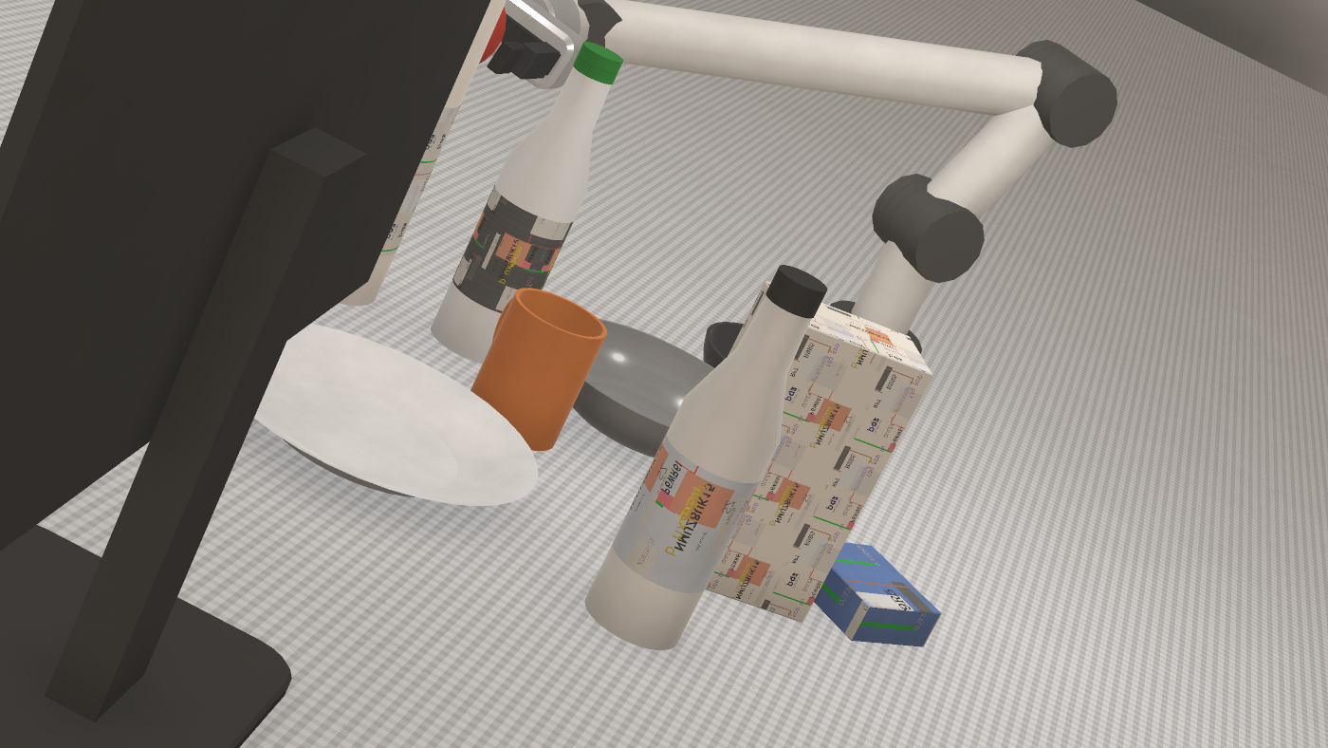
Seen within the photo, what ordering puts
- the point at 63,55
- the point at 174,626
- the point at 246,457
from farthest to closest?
1. the point at 246,457
2. the point at 174,626
3. the point at 63,55

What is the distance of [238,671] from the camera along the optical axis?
44.65 inches

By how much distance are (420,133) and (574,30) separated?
69.7cm

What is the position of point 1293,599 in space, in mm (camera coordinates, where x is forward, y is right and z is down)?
(2008, 528, 189)

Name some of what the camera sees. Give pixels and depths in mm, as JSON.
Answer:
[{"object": "mug", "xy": [539, 363], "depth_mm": 1541}, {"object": "box", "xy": [875, 600], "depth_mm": 1519}]

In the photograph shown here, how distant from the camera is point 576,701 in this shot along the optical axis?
127.9 cm

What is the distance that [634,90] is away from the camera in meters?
2.62

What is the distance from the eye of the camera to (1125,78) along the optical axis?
4486 mm

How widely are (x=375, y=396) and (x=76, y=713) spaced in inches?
19.77

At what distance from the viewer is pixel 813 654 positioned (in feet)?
4.83

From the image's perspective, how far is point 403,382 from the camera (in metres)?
1.54

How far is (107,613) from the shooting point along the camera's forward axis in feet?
3.37

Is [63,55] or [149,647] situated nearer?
[63,55]

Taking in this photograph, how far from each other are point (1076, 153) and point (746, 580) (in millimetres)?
2142

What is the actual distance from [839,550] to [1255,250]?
2105 mm

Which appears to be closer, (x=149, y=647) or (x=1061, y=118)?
(x=149, y=647)

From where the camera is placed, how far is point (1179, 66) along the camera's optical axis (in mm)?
5019

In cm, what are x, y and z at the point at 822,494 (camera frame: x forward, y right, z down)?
(147.2, 9.8, 7.4)
